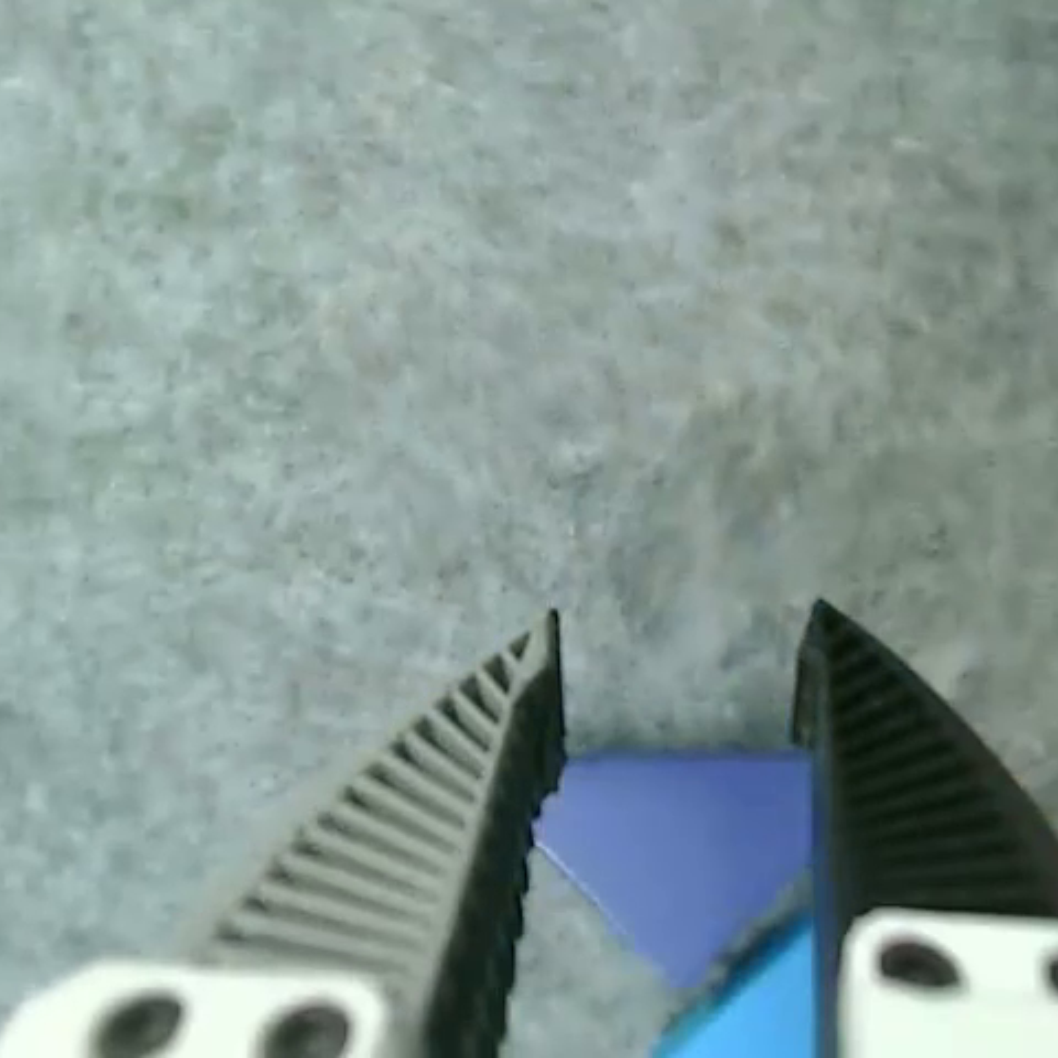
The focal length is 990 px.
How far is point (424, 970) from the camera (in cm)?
7.5
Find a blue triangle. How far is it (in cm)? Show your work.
Position in the image: (682, 843)
Endpoints: (673, 754), (677, 985)
Size in the image = sqrt((677 - 673)**2 + (985 - 754)**2) = 231 px
Actual size ~ 3.3 cm
Depth = focal length * actual size / size in the image = 990 * 3.3 / 231 = 14.1 cm
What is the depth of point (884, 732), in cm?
10.5
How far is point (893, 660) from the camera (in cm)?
11.7
